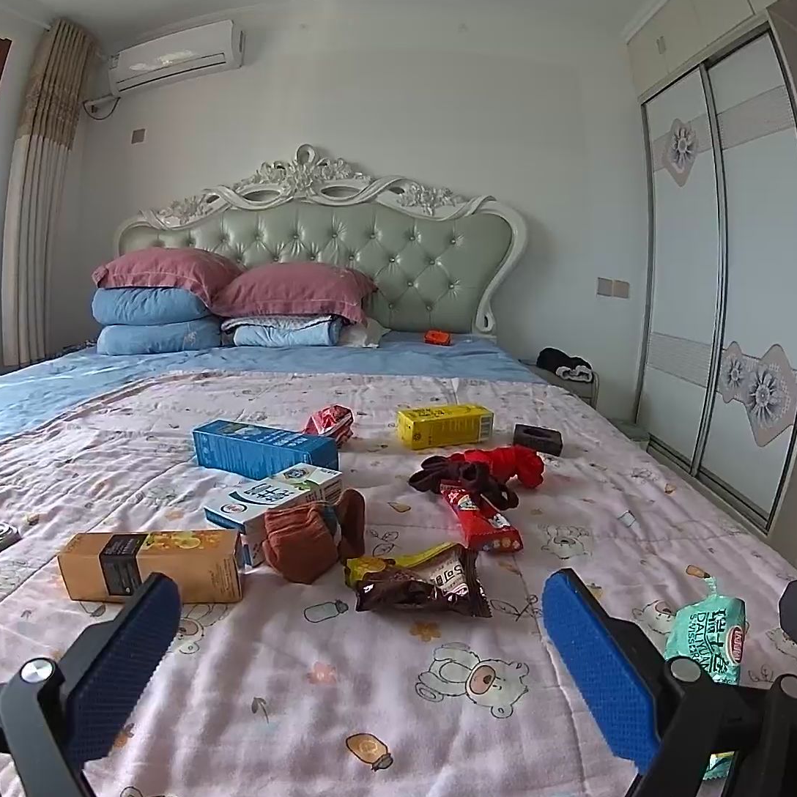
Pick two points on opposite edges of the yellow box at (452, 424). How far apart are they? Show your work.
Physical size: about 12.9 cm
Endpoints: (397, 430), (492, 421)
Size in the image = sqrt((492 - 397)^2 + (430 - 421)^2) = 95 px
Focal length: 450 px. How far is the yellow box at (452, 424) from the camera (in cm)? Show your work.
Depth = focal length * physical size / size in the image = 450 * 12.9 / 95 = 61.1 cm
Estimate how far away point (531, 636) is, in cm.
23.4
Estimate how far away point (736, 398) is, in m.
1.33
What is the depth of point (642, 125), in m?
1.63
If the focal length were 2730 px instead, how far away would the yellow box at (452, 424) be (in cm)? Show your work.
Depth = focal length * physical size / size in the image = 2730 * 12.9 / 95 = 370.7 cm
